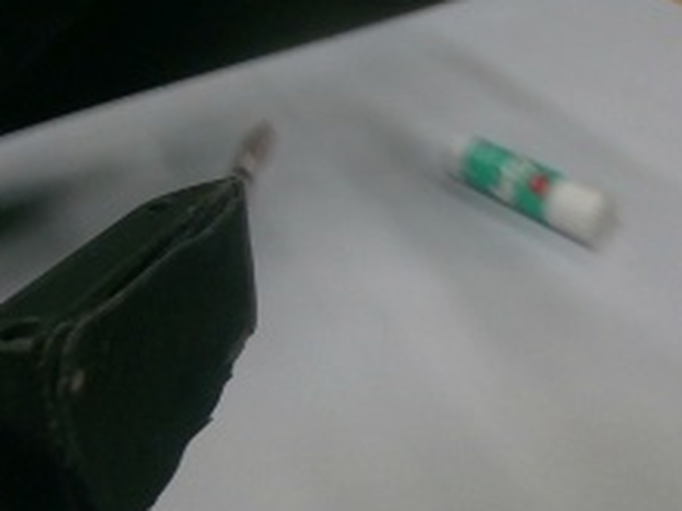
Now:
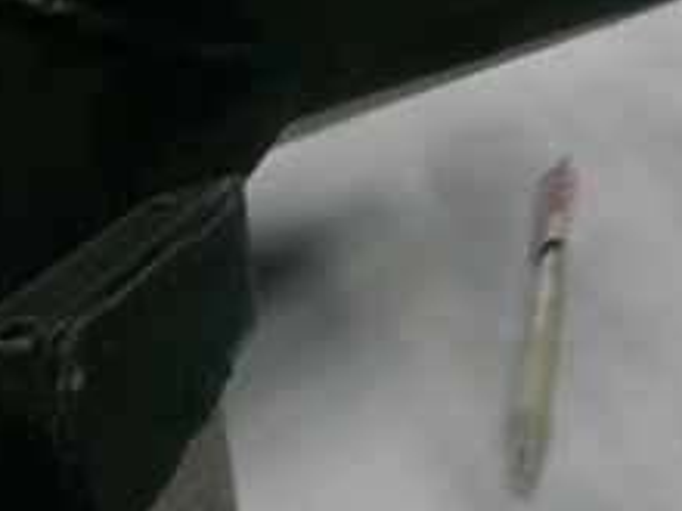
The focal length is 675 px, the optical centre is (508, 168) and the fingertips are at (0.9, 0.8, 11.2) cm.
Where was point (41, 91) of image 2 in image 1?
out of view
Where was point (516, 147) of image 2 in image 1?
[240, 123]
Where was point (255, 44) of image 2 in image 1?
out of view
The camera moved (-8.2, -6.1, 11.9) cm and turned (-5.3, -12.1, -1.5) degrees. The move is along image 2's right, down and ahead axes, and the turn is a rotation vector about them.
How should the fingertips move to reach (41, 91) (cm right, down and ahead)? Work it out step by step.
In image 1: out of view, so can't triangulate
Estimated depth: about 17.3 cm
Right of the camera = (x - centre x) * depth / focal length = (41 - 508) * 17.3 / 675 = -12.0 cm
Down from the camera = (y - centre y) * depth / focal length = (91 - 168) * 17.3 / 675 = -2.0 cm
From the fingertips = (right, down, depth) - fingertips = (-12.0, -2.0, 17.3) - (0.9, 0.8, 11.2) = (-12.9, -2.8, 6.1) cm
Between the fingers? no
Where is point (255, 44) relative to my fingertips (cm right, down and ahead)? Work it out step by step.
In image 1: out of view, so can't triangulate
Estimated depth: about 17.7 cm
Right of the camera = (x - centre x) * depth / focal length = (255 - 508) * 17.7 / 675 = -6.6 cm
Down from the camera = (y - centre y) * depth / focal length = (44 - 168) * 17.7 / 675 = -3.3 cm
From the fingertips = (right, down, depth) - fingertips = (-6.6, -3.3, 17.7) - (0.9, 0.8, 11.2) = (-7.5, -4.1, 6.5) cm
Between the fingers? no
